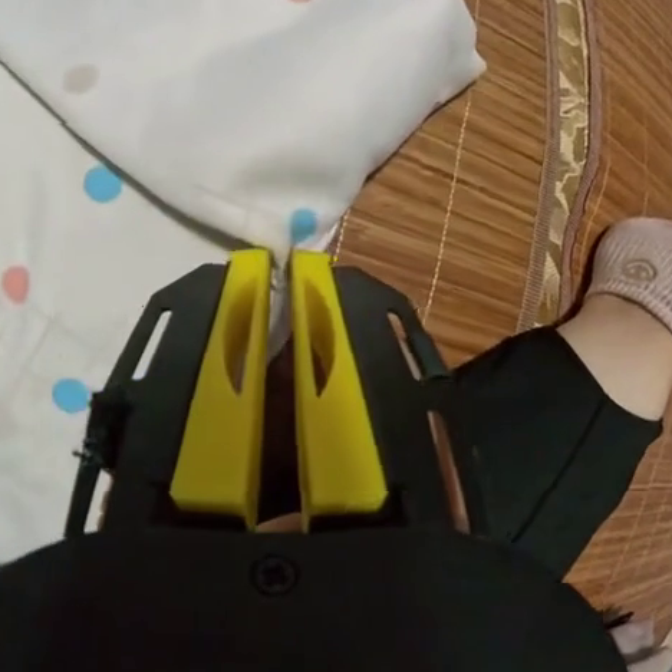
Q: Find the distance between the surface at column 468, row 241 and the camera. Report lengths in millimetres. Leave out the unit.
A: 313
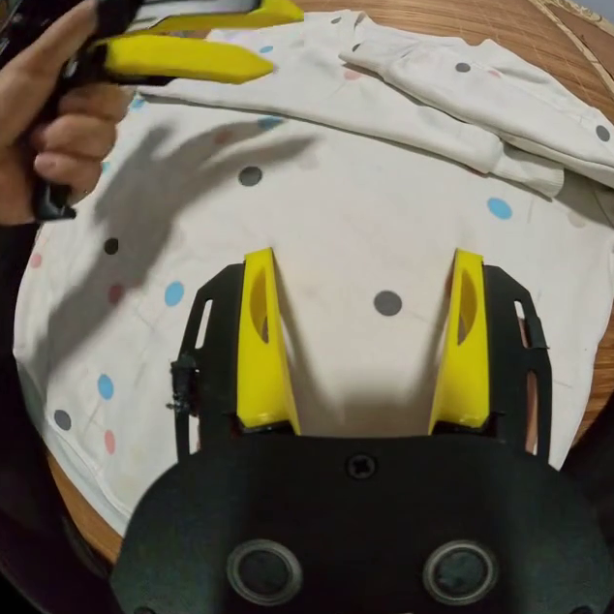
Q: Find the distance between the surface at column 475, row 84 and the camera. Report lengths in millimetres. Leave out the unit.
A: 214
